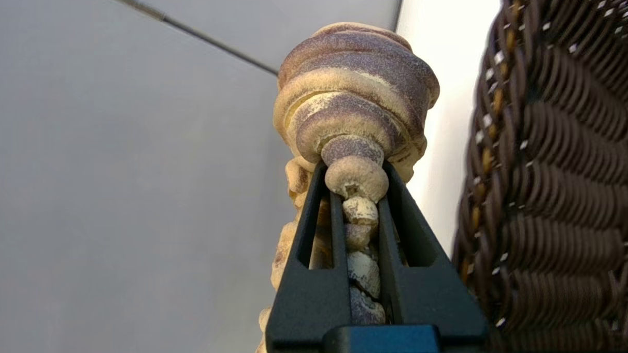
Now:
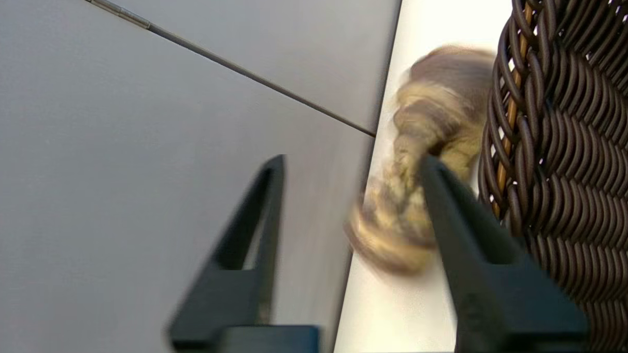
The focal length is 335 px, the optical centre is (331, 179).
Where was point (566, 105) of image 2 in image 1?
[548, 95]
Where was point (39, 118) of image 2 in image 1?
[62, 105]
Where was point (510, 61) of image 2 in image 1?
[498, 53]
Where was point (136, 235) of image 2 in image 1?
[151, 214]
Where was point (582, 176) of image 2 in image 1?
[562, 160]
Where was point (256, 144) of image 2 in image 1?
[262, 130]
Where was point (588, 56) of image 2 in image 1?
[572, 47]
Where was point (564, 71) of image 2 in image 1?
[547, 62]
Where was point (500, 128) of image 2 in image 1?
[486, 115]
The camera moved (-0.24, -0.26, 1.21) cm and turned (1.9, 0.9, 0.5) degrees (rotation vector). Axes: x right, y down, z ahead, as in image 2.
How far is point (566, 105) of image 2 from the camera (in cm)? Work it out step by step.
Match in image 1: (548, 95)
Lens distortion: small
Without the rotation = (548, 95) rotated by (-1.9, -0.9, -0.5) degrees = (538, 106)
Shift in x = 538 - 566 = -28 px
Pixels from centre = 538 - 331 = 207 px
Depth = (focal length * move right - pixels from centre * move ahead) / shift = (335 * (-0.24) - 207 * 1.21) / (-28) = (-80.4 - 250.47) / (-28) = -330.87 / (-28) = 11.8 cm
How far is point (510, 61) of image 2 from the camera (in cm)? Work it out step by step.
Match in image 1: (498, 53)
Lens distortion: small
Without the rotation = (498, 53) rotated by (-1.9, -0.9, -0.5) degrees = (489, 65)
Shift in x = 489 - 510 = -21 px
Pixels from centre = 489 - 331 = 158 px
Depth = (focal length * move right - pixels from centre * move ahead) / shift = (335 * (-0.24) - 158 * 1.21) / (-21) = (-80.4 - 191.18) / (-21) = -271.58 / (-21) = 12.9 cm
